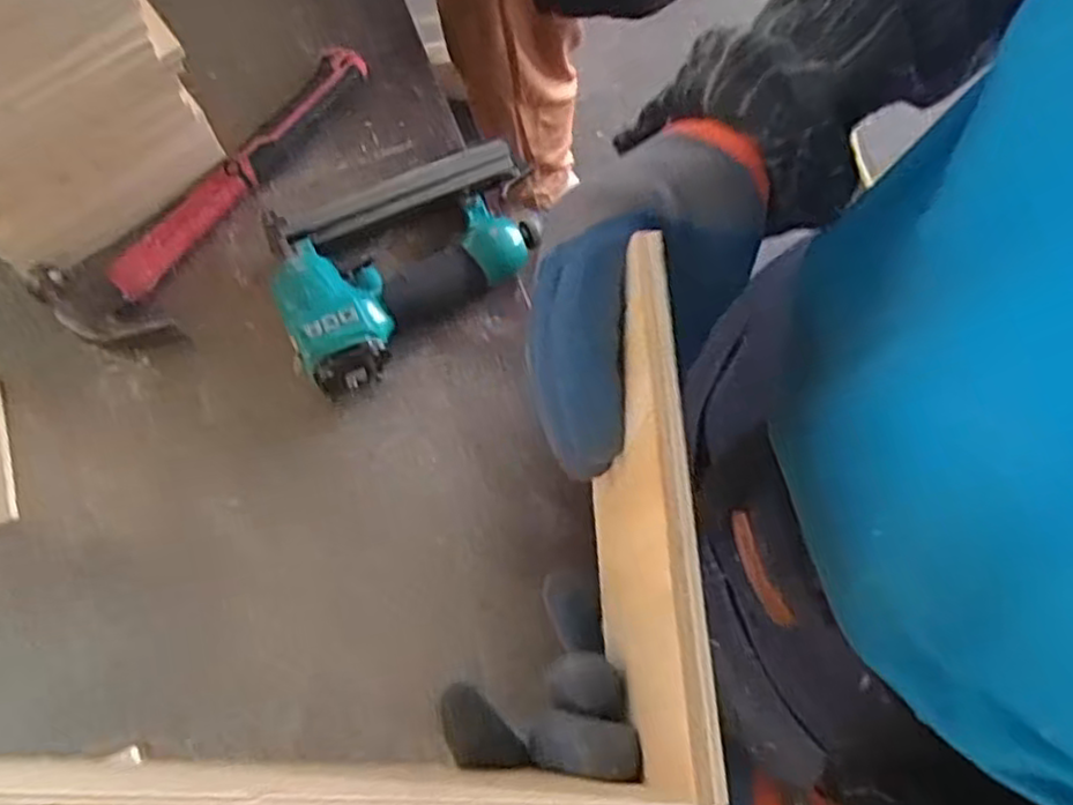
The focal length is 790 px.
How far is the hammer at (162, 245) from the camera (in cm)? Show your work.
Opposite edges: (50, 312), (369, 72)
Actual size across the view ≈ 33.1 cm
Size in pixels = √((369 − 50)² + (312 − 72)²) = 399 px
Depth = focal length × actual size ÷ size in pixels = 790 × 33.1 ÷ 399 = 65.5 cm
